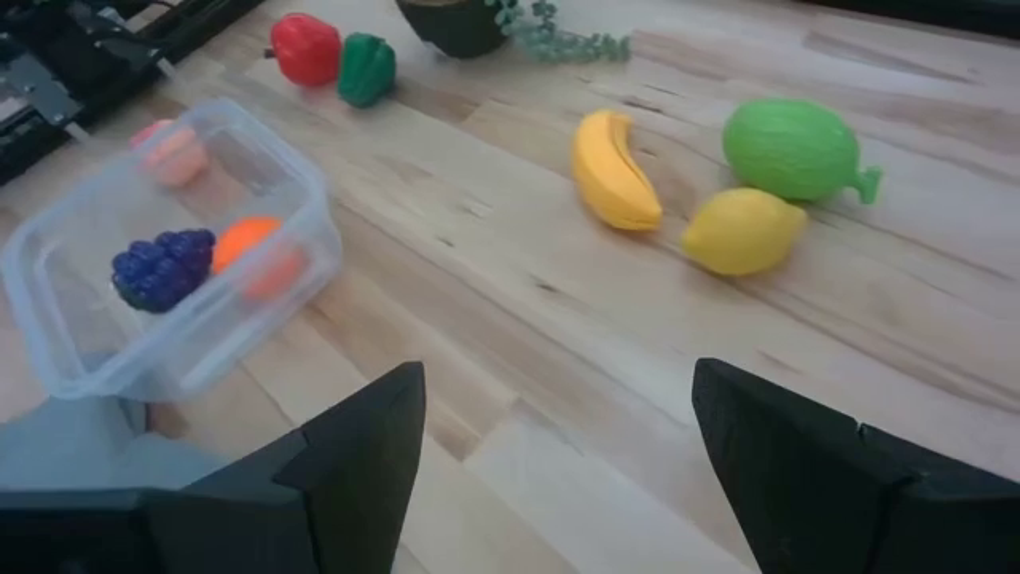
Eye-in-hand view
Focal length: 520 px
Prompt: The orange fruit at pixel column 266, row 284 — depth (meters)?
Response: 0.286 m

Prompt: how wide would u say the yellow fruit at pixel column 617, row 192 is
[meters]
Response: 0.034 m

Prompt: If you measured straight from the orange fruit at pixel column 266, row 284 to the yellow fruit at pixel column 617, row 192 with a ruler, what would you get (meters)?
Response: 0.201 m

